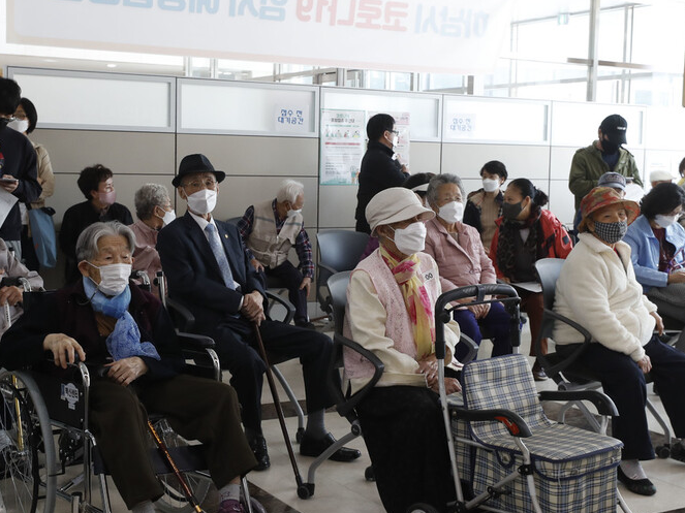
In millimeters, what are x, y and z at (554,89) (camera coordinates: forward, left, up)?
(10060, -2187, 1727)

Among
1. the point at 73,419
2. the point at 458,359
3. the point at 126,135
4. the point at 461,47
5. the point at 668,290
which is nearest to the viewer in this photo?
the point at 73,419

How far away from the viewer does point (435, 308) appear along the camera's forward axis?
9.80 ft

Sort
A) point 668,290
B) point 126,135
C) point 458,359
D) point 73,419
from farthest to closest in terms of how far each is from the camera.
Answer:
point 126,135 → point 668,290 → point 458,359 → point 73,419

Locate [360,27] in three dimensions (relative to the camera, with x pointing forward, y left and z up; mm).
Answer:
(7227, -130, 1701)

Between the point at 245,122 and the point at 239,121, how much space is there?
5 cm

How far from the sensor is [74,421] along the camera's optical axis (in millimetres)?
2755

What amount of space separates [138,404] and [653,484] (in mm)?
2043

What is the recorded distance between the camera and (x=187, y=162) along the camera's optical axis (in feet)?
12.9

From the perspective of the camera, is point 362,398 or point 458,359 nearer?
point 362,398

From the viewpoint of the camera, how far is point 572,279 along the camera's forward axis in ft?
12.4

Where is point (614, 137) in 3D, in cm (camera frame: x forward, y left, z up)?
(646, -180, 79)

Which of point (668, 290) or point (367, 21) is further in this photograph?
point (367, 21)

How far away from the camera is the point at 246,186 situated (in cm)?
697

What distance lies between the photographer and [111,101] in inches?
253

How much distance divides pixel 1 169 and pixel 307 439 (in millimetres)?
2072

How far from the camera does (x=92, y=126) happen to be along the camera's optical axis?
6.38 m

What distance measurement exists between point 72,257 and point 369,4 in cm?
294

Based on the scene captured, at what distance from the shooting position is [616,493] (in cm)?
287

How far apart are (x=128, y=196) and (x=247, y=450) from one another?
3966 millimetres

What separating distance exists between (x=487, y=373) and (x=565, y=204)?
5.75 meters

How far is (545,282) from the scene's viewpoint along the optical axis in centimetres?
394
